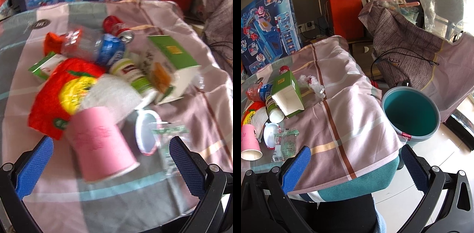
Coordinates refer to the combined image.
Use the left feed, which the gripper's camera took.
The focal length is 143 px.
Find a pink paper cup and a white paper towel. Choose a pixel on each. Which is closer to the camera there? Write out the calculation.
Pink paper cup: at (102, 147), depth: about 14.7 cm
White paper towel: at (112, 96), depth: about 22.2 cm
Depths: 14.7 < 22.2
Closer to the camera: pink paper cup
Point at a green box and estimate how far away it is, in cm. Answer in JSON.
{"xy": [173, 59], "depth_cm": 20.6}
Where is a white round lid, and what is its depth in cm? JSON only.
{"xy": [147, 132], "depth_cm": 21.7}
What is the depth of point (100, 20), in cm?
44.9
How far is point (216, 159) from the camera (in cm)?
20.2
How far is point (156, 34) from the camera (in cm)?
40.9
